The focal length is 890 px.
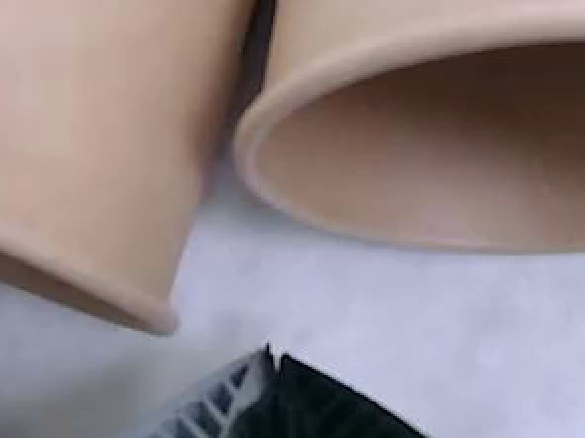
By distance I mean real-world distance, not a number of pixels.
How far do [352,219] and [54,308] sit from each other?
2.18 inches

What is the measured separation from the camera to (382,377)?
0.457 ft

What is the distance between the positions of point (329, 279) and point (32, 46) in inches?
2.60

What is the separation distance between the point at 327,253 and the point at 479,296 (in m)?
0.025

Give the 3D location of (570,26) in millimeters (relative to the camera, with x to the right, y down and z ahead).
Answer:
(23, -16, 72)

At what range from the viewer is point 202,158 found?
0.392 ft

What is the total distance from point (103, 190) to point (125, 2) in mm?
21

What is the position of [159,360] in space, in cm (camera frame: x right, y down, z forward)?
(-2.2, 2.3, 14.5)

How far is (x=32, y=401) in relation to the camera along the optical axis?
148 millimetres

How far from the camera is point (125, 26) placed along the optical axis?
0.330 ft

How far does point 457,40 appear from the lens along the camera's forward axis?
76 millimetres

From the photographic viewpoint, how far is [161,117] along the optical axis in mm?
106

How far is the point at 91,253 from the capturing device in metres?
0.095

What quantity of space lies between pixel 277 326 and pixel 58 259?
0.058m

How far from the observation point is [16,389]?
14.8 centimetres

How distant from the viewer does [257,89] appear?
149mm

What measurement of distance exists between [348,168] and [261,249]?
0.026m

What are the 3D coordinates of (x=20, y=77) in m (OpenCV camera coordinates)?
(-0.027, -0.014, 0.091)
